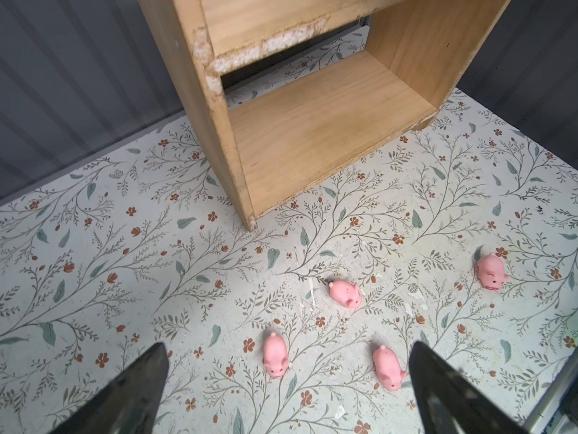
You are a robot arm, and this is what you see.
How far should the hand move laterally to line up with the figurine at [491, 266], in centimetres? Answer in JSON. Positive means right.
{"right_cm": 30}
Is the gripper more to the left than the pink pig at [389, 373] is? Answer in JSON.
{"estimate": true}
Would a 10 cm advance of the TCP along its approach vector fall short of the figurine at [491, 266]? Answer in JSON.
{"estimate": true}
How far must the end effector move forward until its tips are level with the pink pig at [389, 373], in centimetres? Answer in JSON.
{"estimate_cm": 13}
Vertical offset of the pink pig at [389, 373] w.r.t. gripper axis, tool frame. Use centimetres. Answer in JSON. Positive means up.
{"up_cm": -21}
